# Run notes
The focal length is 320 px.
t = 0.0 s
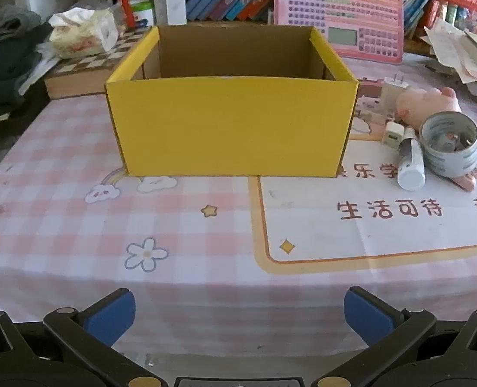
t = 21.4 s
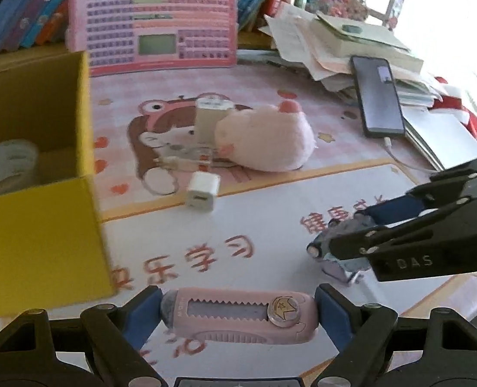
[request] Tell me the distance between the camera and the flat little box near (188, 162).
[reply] About 13.5 inches
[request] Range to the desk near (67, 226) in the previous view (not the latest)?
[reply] About 11.9 inches
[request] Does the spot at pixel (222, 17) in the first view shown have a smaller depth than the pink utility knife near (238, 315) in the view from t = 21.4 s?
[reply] No
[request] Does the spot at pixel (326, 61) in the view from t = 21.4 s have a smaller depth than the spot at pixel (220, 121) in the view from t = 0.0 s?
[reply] No
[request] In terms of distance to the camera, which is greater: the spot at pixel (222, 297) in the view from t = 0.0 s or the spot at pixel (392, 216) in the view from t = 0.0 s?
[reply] The spot at pixel (392, 216) in the view from t = 0.0 s
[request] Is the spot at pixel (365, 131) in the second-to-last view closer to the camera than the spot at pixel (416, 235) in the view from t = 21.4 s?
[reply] No
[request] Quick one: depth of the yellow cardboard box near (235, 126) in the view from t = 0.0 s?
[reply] About 12.2 inches
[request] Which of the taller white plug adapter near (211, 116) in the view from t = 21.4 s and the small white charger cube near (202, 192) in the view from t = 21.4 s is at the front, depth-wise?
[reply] The small white charger cube
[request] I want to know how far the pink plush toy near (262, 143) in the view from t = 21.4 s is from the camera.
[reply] About 13.0 inches
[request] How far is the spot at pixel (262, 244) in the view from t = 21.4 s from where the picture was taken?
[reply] About 11.4 inches
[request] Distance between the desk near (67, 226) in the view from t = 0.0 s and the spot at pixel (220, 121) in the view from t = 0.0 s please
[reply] About 7.5 inches
